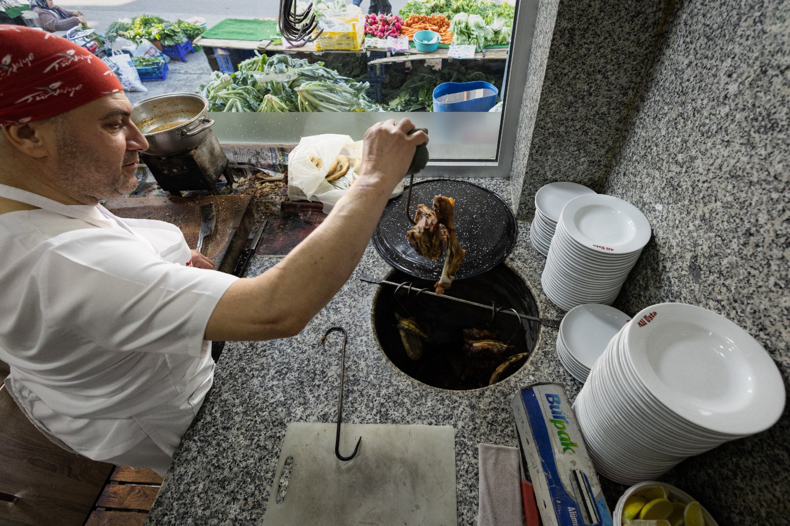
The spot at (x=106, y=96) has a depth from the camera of 59.5cm.
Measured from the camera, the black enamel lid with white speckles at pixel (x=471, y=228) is 103.0cm away.
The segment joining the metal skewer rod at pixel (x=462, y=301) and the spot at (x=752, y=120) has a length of 55.3cm.
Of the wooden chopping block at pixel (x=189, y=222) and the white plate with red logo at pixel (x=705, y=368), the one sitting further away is the wooden chopping block.
